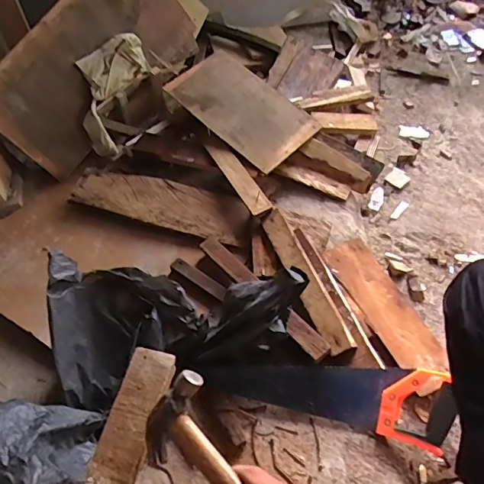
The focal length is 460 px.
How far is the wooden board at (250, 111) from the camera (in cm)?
107.3
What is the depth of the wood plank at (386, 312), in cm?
85.6
